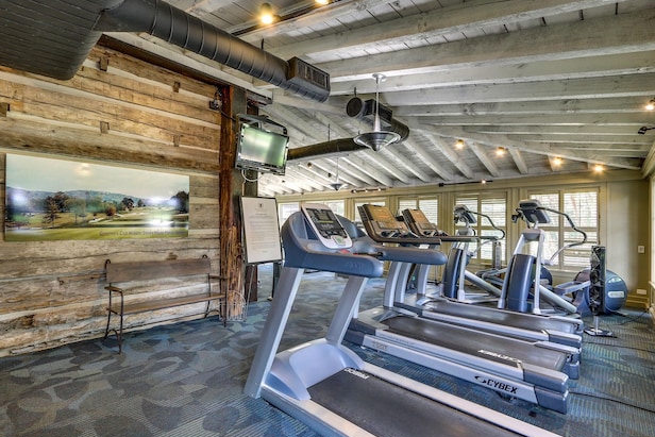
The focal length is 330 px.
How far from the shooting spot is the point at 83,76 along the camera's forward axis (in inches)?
142

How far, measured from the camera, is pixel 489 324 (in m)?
3.91

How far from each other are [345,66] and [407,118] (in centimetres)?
181

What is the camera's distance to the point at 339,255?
83.0 inches

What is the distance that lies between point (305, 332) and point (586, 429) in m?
2.87

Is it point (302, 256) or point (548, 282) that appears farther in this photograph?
point (548, 282)

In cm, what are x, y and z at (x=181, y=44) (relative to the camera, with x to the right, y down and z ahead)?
(-117, -139, 265)

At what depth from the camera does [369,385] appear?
254 centimetres

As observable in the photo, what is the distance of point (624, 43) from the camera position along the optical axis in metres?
2.49

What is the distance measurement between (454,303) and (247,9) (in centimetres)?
449

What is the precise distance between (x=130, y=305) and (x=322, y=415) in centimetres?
293

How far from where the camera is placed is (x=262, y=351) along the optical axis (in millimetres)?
2474

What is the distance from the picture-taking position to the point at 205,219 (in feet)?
15.4

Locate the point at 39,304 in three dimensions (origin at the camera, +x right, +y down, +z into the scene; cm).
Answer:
(-297, 89, 340)

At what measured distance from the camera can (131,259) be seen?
401 centimetres

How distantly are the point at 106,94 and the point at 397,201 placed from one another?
7.50 metres

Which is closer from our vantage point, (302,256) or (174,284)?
(302,256)

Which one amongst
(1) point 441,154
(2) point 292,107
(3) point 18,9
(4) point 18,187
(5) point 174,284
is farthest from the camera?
(1) point 441,154

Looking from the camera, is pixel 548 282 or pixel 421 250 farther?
pixel 548 282

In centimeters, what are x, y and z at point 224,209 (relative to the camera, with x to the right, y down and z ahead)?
(-148, -12, 476)

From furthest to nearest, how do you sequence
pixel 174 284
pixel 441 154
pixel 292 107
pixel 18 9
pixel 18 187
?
1. pixel 441 154
2. pixel 292 107
3. pixel 174 284
4. pixel 18 187
5. pixel 18 9

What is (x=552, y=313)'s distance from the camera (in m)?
5.05

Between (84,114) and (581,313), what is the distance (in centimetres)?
750
